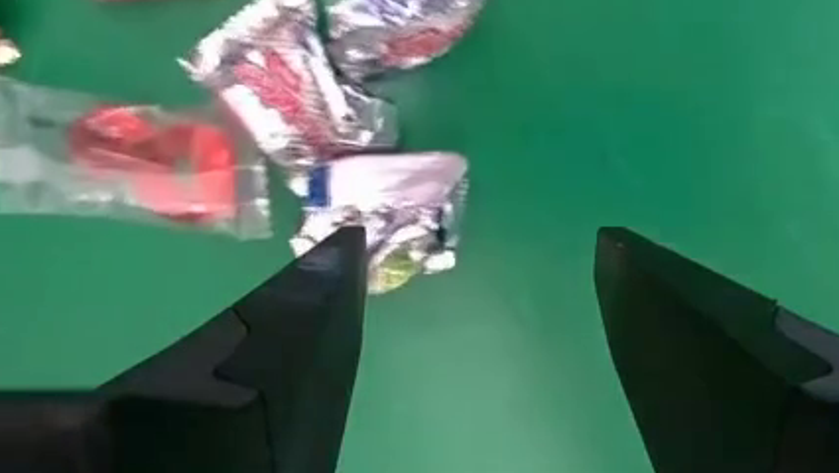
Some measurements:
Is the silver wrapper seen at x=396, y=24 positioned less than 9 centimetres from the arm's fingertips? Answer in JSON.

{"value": true}

